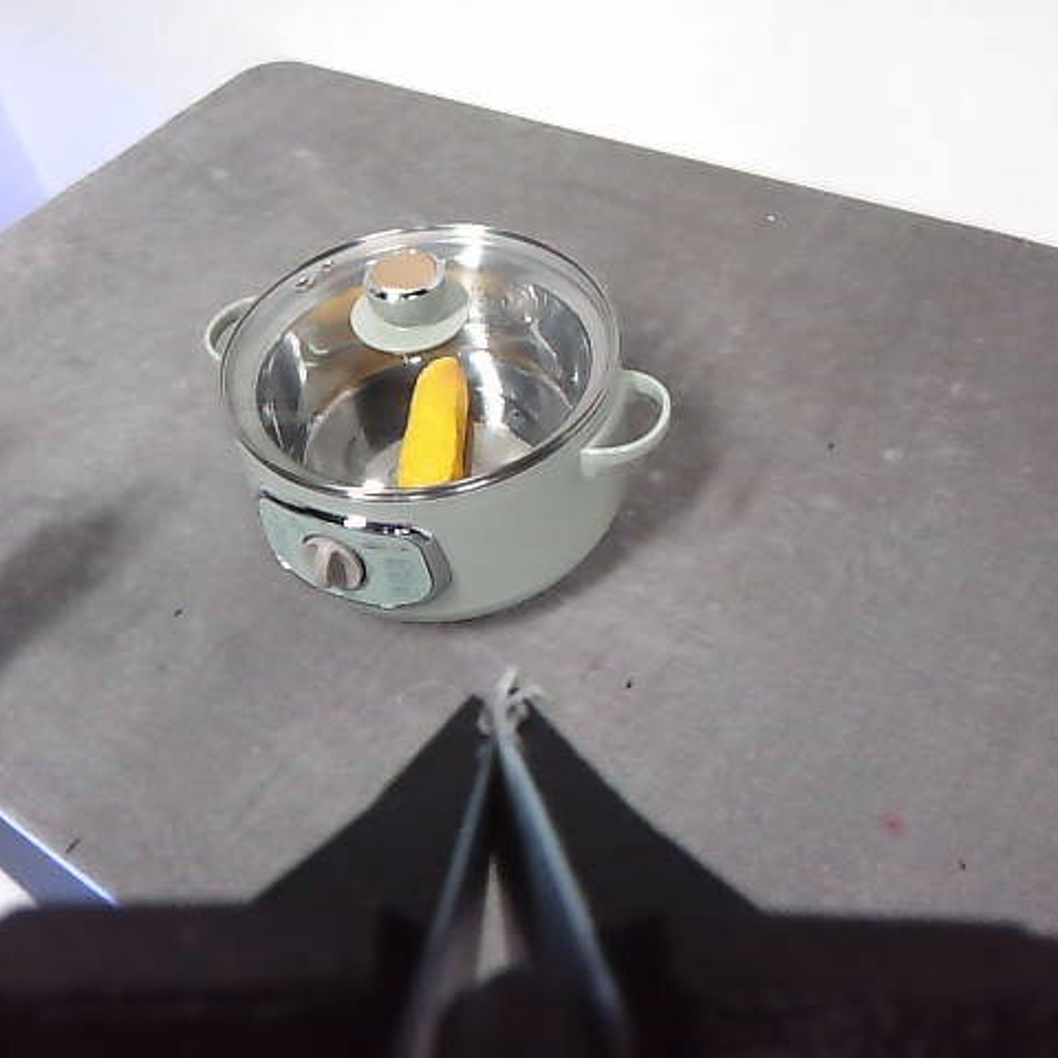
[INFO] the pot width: 22.0 centimetres
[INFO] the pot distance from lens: 64.8 centimetres
